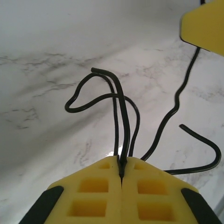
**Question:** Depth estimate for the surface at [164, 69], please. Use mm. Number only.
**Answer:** 194

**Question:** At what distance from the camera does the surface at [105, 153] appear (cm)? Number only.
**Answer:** 15.9

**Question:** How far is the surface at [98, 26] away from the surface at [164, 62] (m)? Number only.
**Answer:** 0.081

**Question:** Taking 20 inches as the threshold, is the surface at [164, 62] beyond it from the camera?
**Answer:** no

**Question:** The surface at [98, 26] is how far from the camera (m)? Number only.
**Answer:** 0.158

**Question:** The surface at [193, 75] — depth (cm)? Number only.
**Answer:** 21.7

